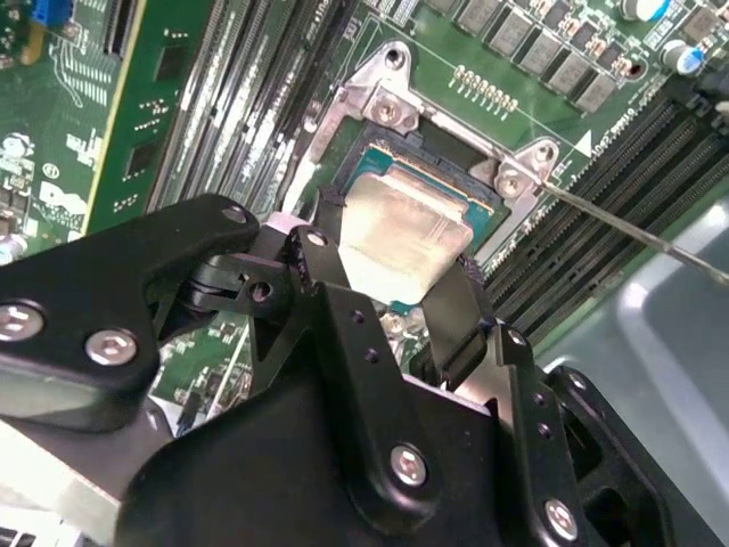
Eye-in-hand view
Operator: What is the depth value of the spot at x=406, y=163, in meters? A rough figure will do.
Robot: 0.14 m.
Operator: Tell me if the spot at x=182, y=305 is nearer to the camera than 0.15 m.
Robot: Yes.
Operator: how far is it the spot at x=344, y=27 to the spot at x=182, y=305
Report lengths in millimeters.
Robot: 85 mm.
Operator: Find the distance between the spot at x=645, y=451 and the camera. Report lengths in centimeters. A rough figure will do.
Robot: 10 cm.
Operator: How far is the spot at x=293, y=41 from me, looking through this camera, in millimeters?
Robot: 125 mm.
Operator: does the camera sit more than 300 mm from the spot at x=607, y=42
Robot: No.
